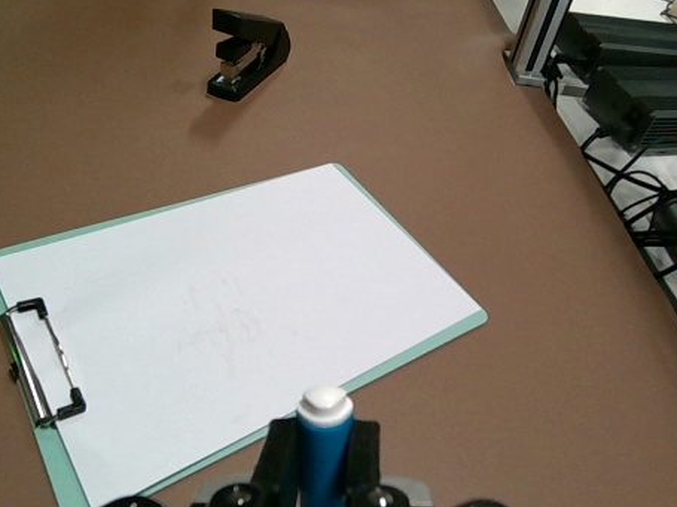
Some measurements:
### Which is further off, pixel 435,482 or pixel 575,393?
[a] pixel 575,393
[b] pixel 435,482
[a] pixel 575,393

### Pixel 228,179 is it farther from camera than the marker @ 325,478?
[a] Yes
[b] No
[a] Yes

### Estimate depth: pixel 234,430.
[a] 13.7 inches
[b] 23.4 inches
[a] 13.7 inches

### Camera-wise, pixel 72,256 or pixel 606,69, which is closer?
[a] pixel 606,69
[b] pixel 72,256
[b] pixel 72,256

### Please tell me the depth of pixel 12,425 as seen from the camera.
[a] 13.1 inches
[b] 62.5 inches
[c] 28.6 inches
[a] 13.1 inches

